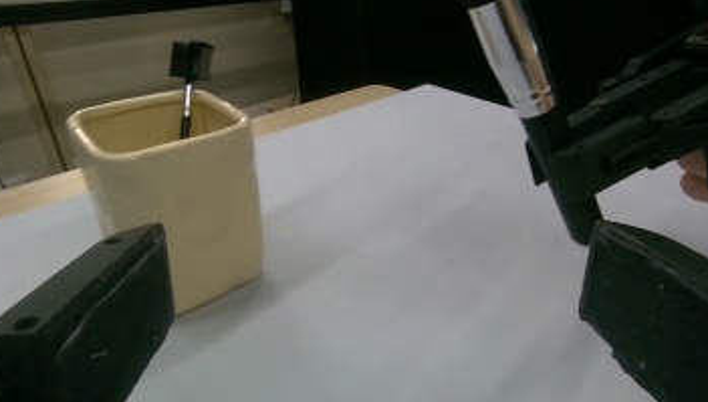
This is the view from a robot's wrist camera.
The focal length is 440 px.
(1) Of the surface at (x=561, y=207) and the surface at (x=222, y=302), which lies nearer to the camera?
Solution: Pretty sure it's the surface at (x=561, y=207).
(2) From the camera, how far is the surface at (x=501, y=304)?
Solution: The depth is 10.9 inches.
(3) Depth estimate for the surface at (x=424, y=324), please.
Solution: 10.2 inches from the camera.
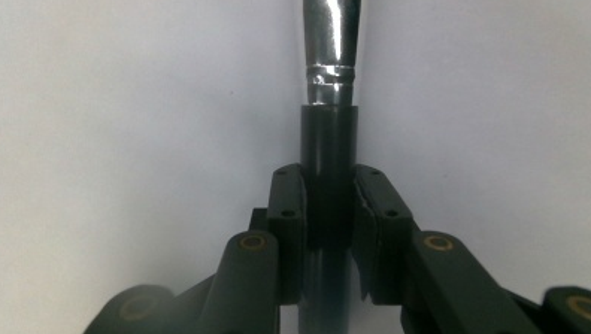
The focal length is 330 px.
(4) Of the surface at (x=70, y=248) and the surface at (x=360, y=175), which lies nearer to the camera?
Solution: Pretty sure it's the surface at (x=360, y=175).
(5) From the camera, how far is the surface at (x=351, y=206)?
Solution: The depth is 3.3 inches.
(6) Depth estimate for the surface at (x=51, y=17), please.
Solution: 4.3 inches from the camera.
